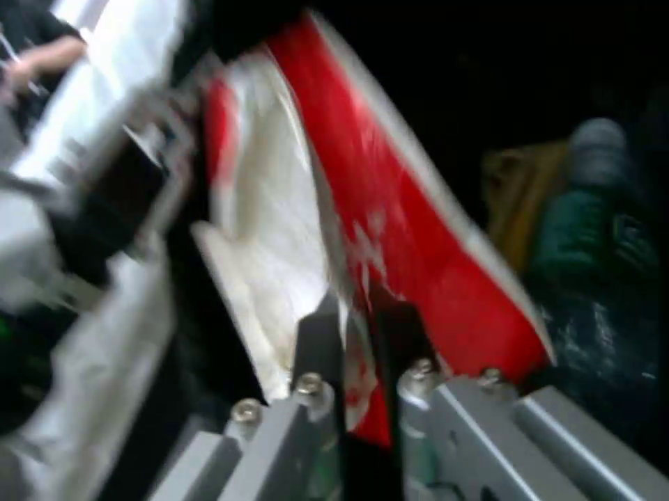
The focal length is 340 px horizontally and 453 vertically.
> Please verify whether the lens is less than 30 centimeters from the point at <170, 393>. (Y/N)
N.
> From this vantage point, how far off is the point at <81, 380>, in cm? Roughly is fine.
Roughly 48 centimeters.
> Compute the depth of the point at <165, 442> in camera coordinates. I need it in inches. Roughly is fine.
Roughly 23 inches.
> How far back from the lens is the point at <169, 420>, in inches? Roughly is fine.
Roughly 23 inches.
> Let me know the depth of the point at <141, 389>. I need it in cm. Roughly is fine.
Roughly 54 centimeters.
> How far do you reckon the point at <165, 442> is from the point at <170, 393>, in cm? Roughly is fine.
Roughly 8 centimeters.
